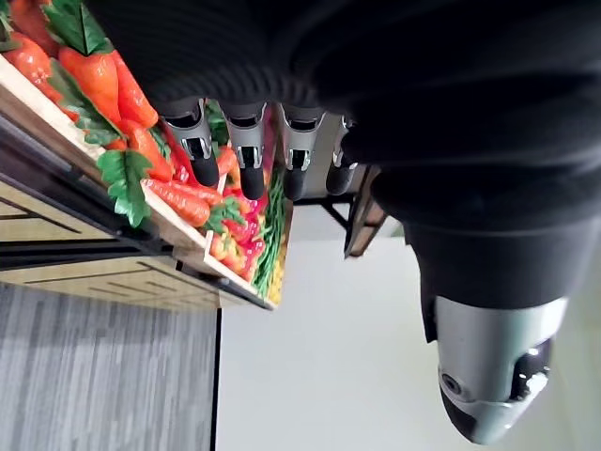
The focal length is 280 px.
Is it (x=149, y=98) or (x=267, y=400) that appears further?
(x=267, y=400)

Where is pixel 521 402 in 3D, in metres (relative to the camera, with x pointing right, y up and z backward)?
(0.094, -0.073, -0.124)

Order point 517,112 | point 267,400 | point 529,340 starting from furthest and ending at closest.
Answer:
point 267,400
point 529,340
point 517,112

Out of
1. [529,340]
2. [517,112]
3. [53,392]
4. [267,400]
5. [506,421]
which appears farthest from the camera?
[267,400]

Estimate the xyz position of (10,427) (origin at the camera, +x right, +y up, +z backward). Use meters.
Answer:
(-0.770, -0.497, -0.716)

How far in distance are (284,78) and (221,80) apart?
17 millimetres

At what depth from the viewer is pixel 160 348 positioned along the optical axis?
132.6 cm

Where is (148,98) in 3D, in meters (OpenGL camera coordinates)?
(-0.044, 0.038, -0.079)

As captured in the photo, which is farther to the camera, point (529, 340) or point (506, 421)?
point (506, 421)

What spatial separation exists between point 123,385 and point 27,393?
36.7cm

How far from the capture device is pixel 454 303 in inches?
3.50

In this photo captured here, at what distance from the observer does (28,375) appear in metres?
0.766

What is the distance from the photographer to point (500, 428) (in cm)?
14.1

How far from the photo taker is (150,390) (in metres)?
1.265

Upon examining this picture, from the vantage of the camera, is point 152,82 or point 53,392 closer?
point 152,82

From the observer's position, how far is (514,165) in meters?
0.053

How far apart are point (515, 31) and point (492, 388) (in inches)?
5.41

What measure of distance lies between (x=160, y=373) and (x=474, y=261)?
1590 mm

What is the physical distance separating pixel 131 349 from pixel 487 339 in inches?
53.40

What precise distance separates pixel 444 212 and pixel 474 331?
0.055 m

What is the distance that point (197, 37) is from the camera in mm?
57

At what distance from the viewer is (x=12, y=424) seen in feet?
2.363

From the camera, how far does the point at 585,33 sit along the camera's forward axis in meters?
0.037
